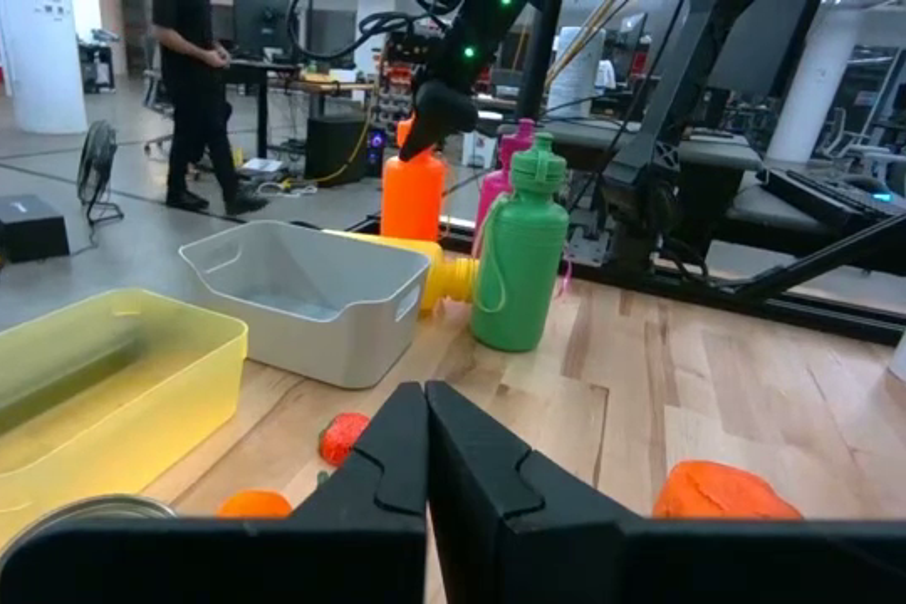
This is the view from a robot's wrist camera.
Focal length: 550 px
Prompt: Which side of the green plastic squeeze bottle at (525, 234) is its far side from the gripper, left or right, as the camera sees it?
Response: right

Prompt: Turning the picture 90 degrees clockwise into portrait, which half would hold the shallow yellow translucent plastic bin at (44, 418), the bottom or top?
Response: top

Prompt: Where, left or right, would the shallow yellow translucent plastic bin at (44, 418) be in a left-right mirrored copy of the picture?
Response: right

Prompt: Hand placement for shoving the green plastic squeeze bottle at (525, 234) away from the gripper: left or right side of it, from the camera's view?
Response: left

